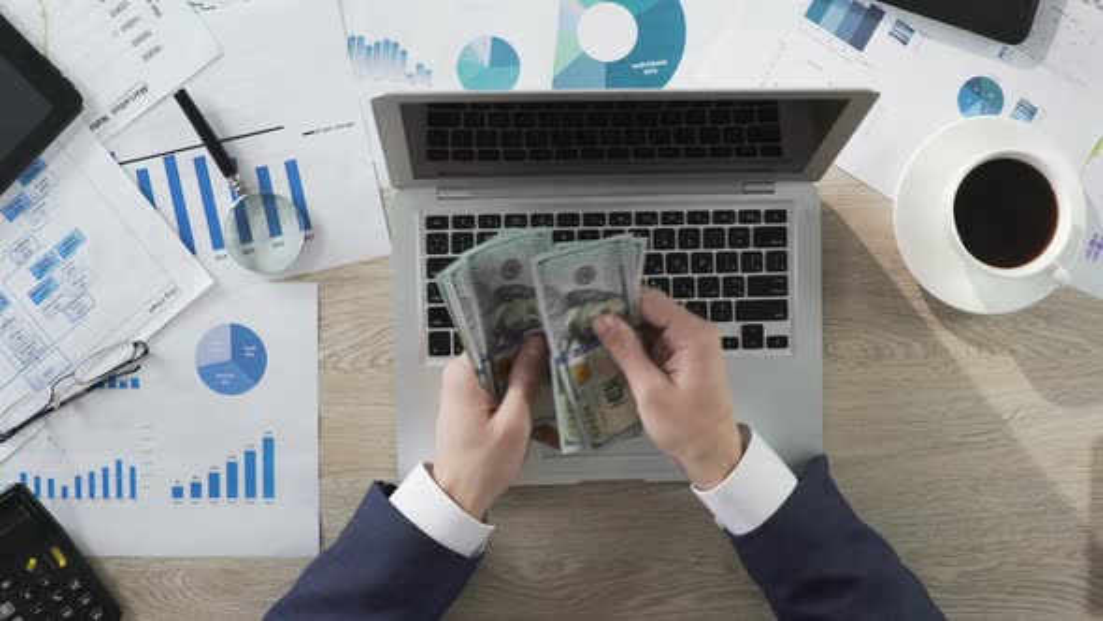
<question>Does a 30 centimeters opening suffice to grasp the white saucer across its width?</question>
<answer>yes</answer>
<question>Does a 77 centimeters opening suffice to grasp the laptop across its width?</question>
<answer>yes</answer>
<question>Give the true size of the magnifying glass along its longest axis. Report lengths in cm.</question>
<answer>16.1</answer>
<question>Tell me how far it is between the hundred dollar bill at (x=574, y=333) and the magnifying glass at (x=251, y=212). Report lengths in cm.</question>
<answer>29.0</answer>
